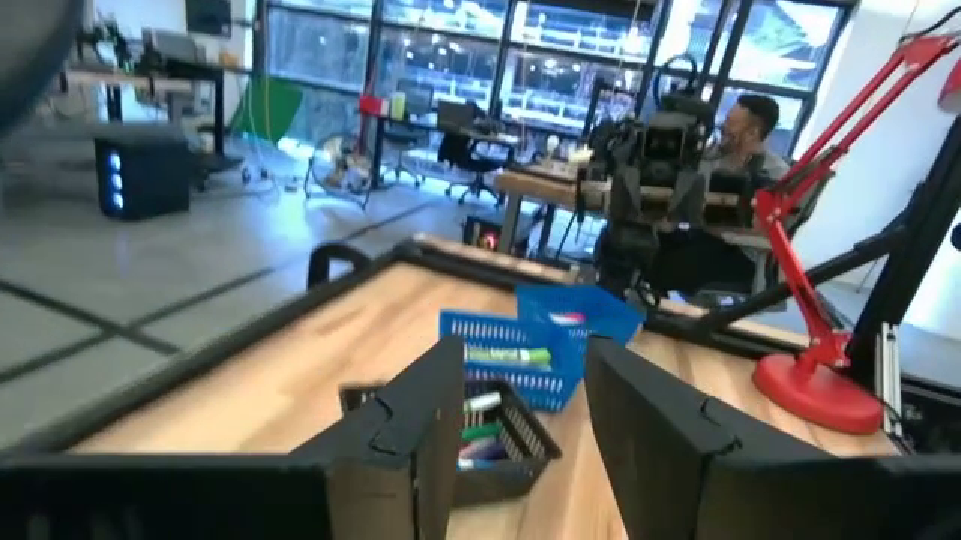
left or right from the fingertips to the blue tray located at column 545, row 387:
right
gripper advance needed to reach the blue tray located at column 545, row 387:
328 millimetres
up-down alignment to the blue tray located at column 545, row 387, tool frame:
down 220 millimetres
